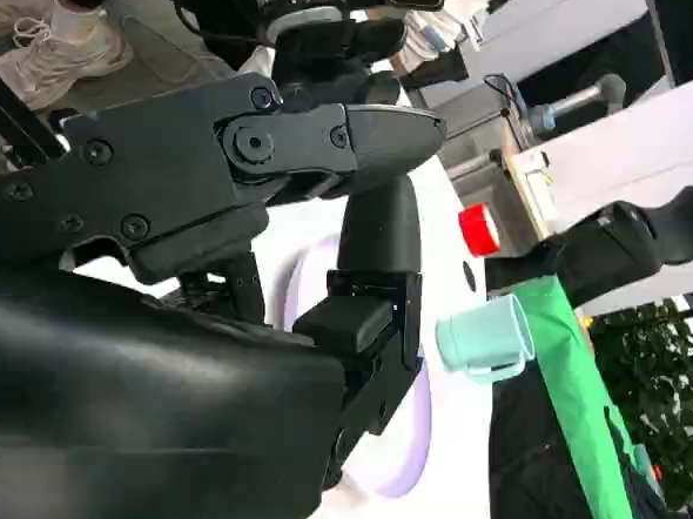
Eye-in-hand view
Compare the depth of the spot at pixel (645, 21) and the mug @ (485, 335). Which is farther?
spot at pixel (645, 21)

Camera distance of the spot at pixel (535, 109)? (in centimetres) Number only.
204.5

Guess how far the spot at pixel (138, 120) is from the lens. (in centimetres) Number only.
6.9

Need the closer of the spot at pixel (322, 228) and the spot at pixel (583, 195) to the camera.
spot at pixel (322, 228)

